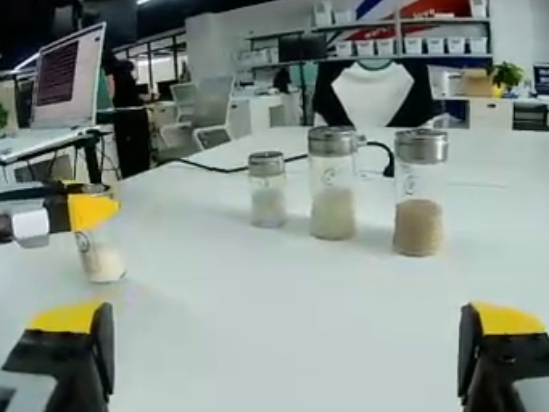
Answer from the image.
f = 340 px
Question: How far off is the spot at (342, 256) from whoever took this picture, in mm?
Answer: Roughly 342 mm.

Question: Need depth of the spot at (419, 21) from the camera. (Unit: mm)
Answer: Estimated at 3990 mm.

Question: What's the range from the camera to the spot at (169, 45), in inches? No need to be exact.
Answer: The spot at (169, 45) sits about 201 in away.

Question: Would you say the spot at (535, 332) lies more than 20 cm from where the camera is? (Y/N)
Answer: N.

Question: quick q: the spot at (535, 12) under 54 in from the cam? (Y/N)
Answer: N.

